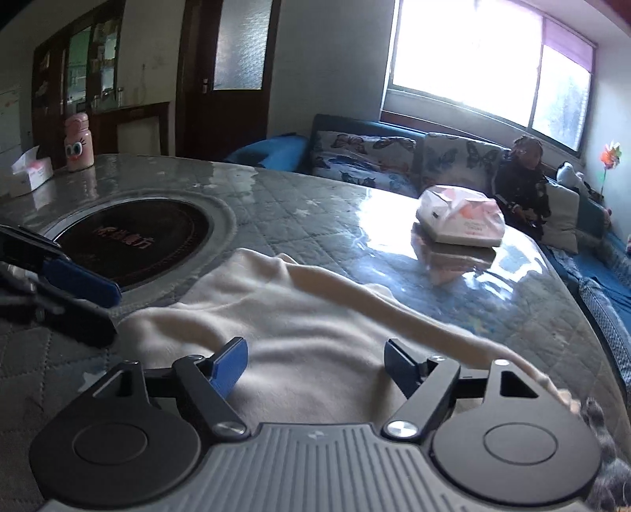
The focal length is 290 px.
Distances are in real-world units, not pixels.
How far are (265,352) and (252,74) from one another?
2.58 m

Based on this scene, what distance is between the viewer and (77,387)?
133mm

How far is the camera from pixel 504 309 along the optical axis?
0.26 metres

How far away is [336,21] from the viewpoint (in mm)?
1424

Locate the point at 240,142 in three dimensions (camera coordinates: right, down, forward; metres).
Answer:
(-0.621, -1.073, 2.199)

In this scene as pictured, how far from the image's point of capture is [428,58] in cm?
191.2

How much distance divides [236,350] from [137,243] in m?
0.25

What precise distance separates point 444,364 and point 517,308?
0.25 metres

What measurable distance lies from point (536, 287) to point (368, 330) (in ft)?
0.95

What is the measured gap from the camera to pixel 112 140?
2.01 m

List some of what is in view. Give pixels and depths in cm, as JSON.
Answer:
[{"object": "cream garment", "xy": [296, 315], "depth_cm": 19.0}, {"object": "plastic bag", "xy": [462, 217], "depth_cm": 35.3}, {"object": "pink bottle", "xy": [79, 142], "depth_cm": 50.4}, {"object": "round dark hob", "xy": [130, 240], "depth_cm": 29.4}]

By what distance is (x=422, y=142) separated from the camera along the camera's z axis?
61.72 inches

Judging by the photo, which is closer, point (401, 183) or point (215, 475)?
point (215, 475)

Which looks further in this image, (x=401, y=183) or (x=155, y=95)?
(x=155, y=95)

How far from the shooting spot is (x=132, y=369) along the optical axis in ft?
0.26

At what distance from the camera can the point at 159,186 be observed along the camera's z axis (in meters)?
0.44

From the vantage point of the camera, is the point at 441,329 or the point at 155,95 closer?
the point at 441,329

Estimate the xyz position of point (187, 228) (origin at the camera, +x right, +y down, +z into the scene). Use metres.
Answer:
(-0.157, -0.054, 0.331)
